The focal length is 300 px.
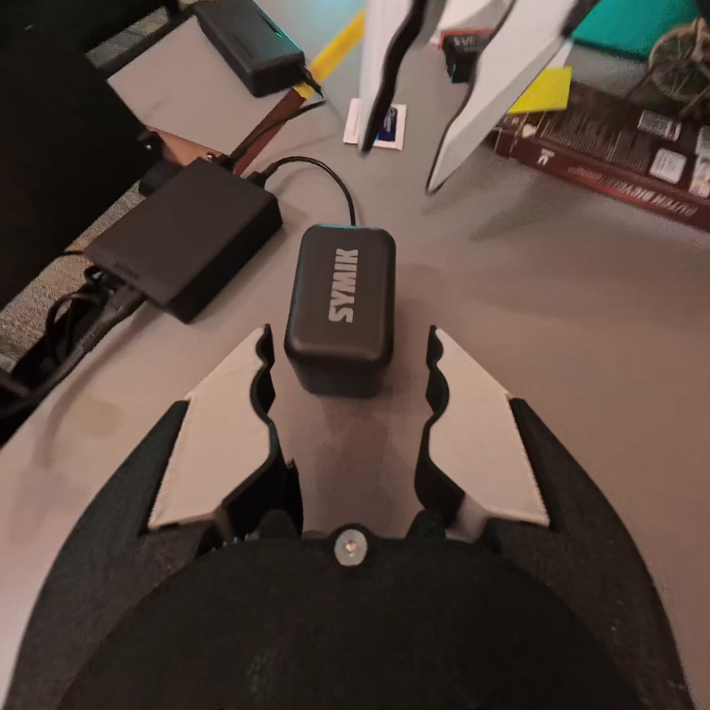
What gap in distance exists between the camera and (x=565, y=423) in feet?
0.561

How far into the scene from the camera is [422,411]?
17.2 centimetres

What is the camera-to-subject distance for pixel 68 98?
215 mm

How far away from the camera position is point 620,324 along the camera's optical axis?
196mm

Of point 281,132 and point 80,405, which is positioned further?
point 281,132

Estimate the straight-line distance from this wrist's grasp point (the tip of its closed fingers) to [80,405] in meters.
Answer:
0.162

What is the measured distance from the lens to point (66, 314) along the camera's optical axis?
211 millimetres

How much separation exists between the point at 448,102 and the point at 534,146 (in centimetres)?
10.1

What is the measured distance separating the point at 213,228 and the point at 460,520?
7.75 inches

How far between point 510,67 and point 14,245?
0.314 metres

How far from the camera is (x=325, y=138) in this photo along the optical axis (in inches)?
10.09

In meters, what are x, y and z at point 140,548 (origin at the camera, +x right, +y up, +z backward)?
(-0.039, -0.036, -0.055)

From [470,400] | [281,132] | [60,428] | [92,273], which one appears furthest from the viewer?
[281,132]

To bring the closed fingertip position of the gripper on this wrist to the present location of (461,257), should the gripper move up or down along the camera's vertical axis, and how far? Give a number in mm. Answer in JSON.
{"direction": "up", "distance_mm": 55}

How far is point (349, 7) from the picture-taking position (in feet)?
1.113

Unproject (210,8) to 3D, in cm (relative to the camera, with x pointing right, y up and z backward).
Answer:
(-14.0, 33.5, -28.8)

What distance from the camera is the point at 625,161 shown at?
225mm

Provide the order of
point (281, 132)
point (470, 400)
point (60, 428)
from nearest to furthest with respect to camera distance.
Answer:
point (470, 400), point (60, 428), point (281, 132)

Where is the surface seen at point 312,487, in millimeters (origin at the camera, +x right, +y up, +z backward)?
(-22, -69, -156)

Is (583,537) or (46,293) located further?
(46,293)

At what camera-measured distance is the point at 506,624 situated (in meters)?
0.043

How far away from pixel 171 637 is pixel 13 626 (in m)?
0.174

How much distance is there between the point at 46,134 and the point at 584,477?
35.5 cm

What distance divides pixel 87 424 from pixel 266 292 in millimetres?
124

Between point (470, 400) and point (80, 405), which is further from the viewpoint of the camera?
point (80, 405)

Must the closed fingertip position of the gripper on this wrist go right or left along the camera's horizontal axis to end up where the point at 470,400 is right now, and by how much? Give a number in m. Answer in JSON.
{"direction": "right", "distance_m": 0.034}

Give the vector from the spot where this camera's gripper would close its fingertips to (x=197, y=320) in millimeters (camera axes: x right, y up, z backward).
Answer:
(-100, 8, -37)
